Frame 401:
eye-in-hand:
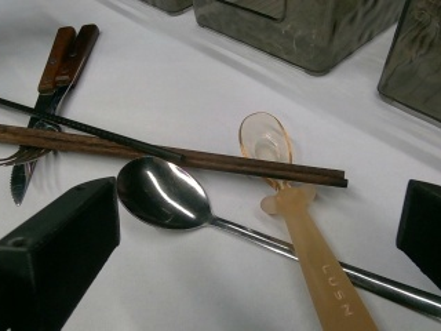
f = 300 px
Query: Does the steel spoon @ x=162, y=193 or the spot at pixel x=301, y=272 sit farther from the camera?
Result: the steel spoon @ x=162, y=193
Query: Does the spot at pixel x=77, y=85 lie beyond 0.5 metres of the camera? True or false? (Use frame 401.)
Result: false
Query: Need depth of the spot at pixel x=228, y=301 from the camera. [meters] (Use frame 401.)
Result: 0.125 metres
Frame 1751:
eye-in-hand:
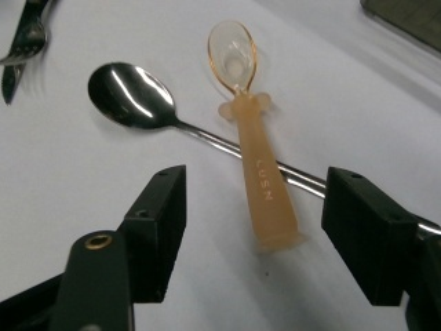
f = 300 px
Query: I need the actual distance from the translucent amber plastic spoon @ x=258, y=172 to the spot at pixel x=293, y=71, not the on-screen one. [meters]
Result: 0.076 metres
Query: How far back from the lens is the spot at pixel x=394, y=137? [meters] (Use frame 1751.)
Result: 0.139 metres
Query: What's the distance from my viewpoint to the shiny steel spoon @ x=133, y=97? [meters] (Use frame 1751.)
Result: 0.162 metres
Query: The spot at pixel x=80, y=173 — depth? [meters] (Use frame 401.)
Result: 0.186 metres
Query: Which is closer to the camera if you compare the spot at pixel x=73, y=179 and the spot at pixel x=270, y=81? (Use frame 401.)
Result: the spot at pixel x=73, y=179
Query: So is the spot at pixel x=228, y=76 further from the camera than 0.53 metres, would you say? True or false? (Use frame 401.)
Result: false
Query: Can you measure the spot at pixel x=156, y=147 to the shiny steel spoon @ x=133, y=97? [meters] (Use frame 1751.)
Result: 0.030 metres
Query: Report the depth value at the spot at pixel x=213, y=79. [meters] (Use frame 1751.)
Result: 0.176 metres
